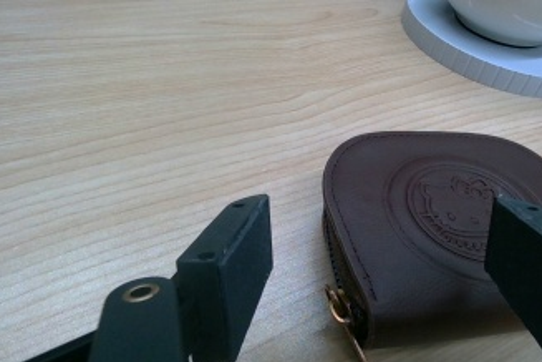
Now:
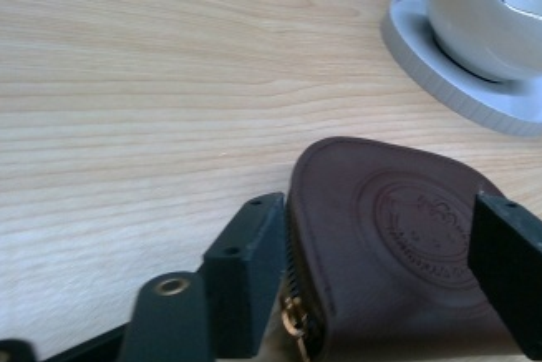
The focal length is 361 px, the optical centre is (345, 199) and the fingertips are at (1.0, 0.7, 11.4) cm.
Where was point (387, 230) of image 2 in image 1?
[421, 214]
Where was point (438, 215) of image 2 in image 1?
[474, 192]
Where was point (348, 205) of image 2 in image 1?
[380, 196]
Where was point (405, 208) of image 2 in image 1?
[438, 191]
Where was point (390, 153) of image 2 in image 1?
[420, 140]
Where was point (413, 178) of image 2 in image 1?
[445, 161]
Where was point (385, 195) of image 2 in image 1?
[416, 181]
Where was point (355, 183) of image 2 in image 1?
[385, 175]
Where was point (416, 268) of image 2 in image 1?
[454, 246]
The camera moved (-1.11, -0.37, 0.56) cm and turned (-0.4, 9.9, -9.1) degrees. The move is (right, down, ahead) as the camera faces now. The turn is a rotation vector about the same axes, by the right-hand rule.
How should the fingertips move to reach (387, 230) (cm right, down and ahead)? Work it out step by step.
Match in image 1: (421, 214)
Lens distortion: small
Corrected for the turn = (421, 214) rotated by (0.4, -9.9, 9.1) degrees = (355, 218)
Shift in x = 355 − 387 = -32 px
Pixels from centre = 355 − 345 = 10 px
Depth = (focal length × move right − pixels from centre × move ahead) / shift = (361 × (-1.11) − 10 × 0.56) / (-32) = (-400.71 − 5.6) / (-32) = -406.31 / (-32) = 12.7 cm
Right of the camera = (x − centre x) × depth / focal length = (387 − 345) × 12.7 / 361 = 1.5 cm
Down from the camera = (y − centre y) × depth / focal length = (230 − 199) × 12.7 / 361 = 1.1 cm
From the fingertips = (right, down, depth) − fingertips = (1.5, 1.1, 12.7) − (1.0, 0.7, 11.4) = (0.5, 0.4, 1.3) cm
Between the fingers? maybe
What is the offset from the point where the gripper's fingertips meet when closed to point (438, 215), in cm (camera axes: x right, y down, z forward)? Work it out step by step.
Match in image 1: (474, 192)
Lens distortion: small
Corrected for the turn = (474, 192) rotated by (0.4, -9.9, 9.1) degrees = (407, 205)
Shift in x = 407 − 438 = -31 px
Pixels from centre = 407 − 345 = 62 px
Depth = (focal length × move right − pixels from centre × move ahead) / shift = (361 × (-1.11) − 62 × 0.56) / (-31) = (-400.71 − 34.72) / (-31) = -435.43 / (-31) = 14.0 cm
Right of the camera = (x − centre x) × depth / focal length = (438 − 345) × 14.0 / 361 = 3.6 cm
Down from the camera = (y − centre y) × depth / focal length = (215 − 199) × 14.0 / 361 = 0.6 cm
From the fingertips = (right, down, depth) − fingertips = (3.6, 0.6, 14.0) − (1.0, 0.7, 11.4) = (2.6, -0.1, 2.6) cm
Between the fingers? no
